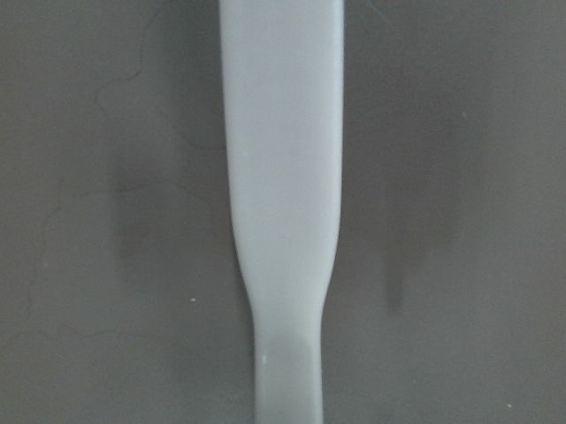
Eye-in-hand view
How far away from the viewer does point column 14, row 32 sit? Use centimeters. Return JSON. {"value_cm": 17.5}
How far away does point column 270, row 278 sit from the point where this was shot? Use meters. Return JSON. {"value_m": 0.158}
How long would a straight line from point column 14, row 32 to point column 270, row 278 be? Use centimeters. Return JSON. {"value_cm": 15.3}
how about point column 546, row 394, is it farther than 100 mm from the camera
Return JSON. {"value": true}
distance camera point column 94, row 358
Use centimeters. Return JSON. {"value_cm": 20.5}
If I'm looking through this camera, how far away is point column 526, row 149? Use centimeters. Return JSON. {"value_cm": 19.0}
